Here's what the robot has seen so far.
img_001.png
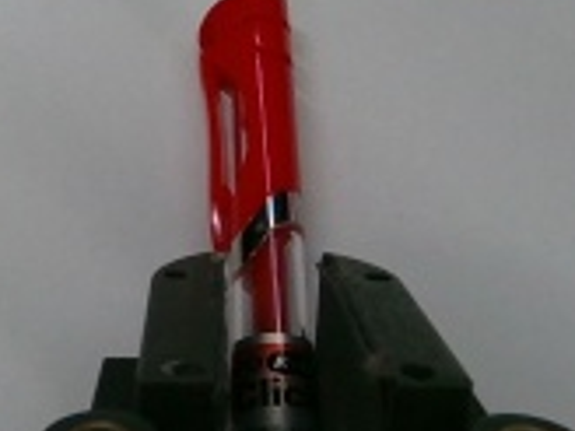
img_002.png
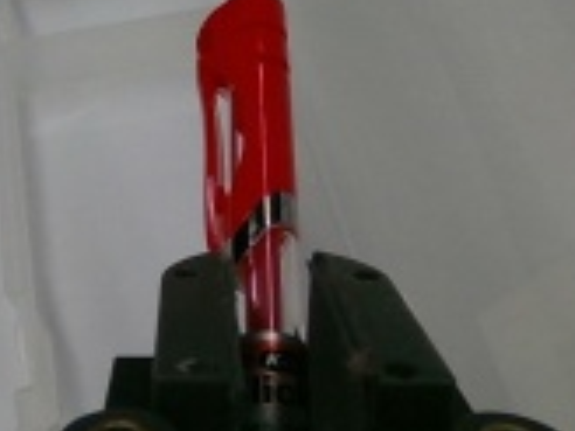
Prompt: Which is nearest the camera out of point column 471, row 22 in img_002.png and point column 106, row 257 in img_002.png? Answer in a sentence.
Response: Between point column 471, row 22 in img_002.png and point column 106, row 257 in img_002.png, the one that comes first in depth is point column 106, row 257 in img_002.png.

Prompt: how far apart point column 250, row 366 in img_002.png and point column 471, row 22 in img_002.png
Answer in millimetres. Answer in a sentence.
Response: The distance of point column 250, row 366 in img_002.png from point column 471, row 22 in img_002.png is about 168 mm.

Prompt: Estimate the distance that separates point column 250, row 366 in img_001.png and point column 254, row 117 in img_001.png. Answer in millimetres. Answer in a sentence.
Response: A straight line from point column 250, row 366 in img_001.png to point column 254, row 117 in img_001.png would be 37 mm long.

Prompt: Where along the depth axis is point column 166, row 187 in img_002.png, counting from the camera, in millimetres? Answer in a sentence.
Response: Point column 166, row 187 in img_002.png sits 193 mm from the camera.

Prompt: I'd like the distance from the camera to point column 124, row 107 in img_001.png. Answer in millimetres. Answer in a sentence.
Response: Point column 124, row 107 in img_001.png lies at roughly 134 mm from the camera.

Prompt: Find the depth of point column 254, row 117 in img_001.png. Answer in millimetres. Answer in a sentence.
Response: Looking through the camera, point column 254, row 117 in img_001.png is about 109 mm away.

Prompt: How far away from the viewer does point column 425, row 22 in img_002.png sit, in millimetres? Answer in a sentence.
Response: The camera depth at point column 425, row 22 in img_002.png is 231 mm.

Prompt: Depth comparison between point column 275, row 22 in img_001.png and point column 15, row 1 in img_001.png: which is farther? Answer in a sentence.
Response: From the camera's viewpoint, the farther of point column 275, row 22 in img_001.png and point column 15, row 1 in img_001.png is point column 15, row 1 in img_001.png.

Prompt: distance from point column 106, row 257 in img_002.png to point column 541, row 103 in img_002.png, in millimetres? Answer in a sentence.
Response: Between point column 106, row 257 in img_002.png and point column 541, row 103 in img_002.png, the distance is 123 mm.

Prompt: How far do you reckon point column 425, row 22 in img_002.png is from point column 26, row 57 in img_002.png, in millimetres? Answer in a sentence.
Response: From point column 425, row 22 in img_002.png to point column 26, row 57 in img_002.png it is 116 mm.

